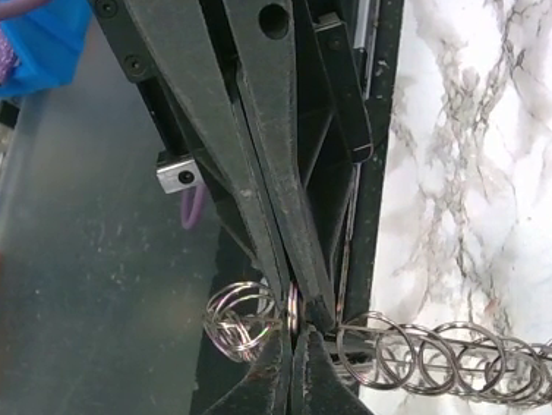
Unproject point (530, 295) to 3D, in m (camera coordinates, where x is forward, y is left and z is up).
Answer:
(0.363, -0.168, -0.057)

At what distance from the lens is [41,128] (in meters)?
0.763

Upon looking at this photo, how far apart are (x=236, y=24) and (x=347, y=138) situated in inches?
2.46

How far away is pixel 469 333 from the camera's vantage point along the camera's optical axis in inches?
14.73

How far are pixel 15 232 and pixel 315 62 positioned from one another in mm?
629

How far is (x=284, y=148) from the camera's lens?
15.2 centimetres

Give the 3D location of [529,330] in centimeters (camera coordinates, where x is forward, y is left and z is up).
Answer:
(35.5, -16.4, -7.9)

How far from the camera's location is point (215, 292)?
509 mm

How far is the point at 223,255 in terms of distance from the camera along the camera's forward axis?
1.706ft

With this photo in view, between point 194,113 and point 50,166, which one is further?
point 50,166

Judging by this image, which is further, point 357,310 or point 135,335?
point 135,335

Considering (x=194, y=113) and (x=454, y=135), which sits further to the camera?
(x=454, y=135)

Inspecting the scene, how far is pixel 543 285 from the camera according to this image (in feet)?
1.183

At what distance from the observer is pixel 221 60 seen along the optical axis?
15.9 cm

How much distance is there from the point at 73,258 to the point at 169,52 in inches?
20.67

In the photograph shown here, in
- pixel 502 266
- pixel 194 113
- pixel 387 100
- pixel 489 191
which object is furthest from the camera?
pixel 387 100

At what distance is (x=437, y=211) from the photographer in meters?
0.422

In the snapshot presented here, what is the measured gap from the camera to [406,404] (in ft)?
1.255

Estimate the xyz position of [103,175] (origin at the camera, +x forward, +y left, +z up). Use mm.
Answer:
(659, 190, 34)

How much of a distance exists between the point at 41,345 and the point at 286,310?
54.7 cm

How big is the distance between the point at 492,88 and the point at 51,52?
1.735 feet

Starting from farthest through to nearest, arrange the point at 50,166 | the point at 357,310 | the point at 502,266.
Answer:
the point at 50,166 > the point at 357,310 > the point at 502,266

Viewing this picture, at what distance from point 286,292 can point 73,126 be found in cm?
63.7
